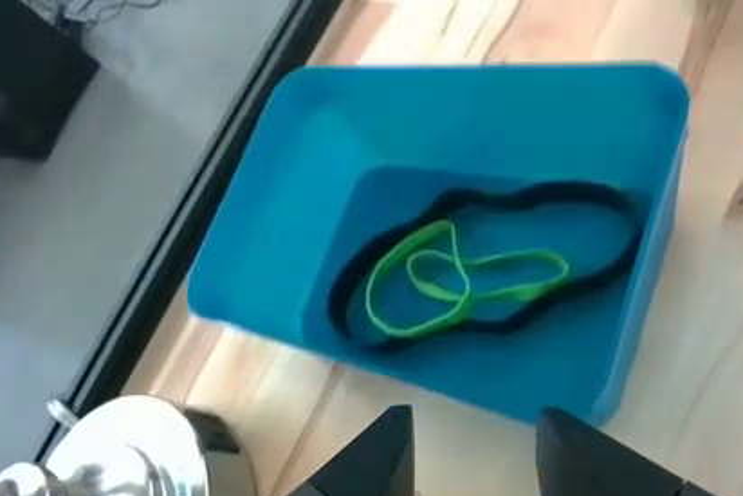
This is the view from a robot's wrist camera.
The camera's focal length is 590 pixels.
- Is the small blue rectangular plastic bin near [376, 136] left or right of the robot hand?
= left
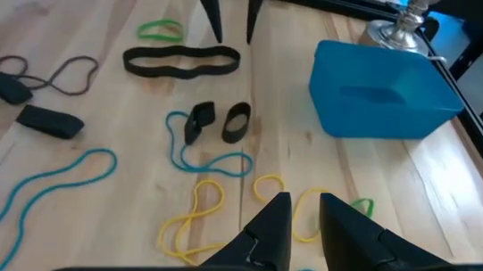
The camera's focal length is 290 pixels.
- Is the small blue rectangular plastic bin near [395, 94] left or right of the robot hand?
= right
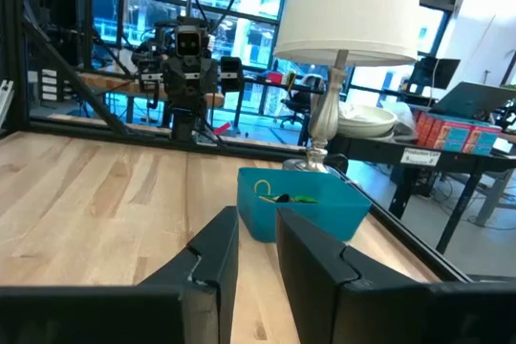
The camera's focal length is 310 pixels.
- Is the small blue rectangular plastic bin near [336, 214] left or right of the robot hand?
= right
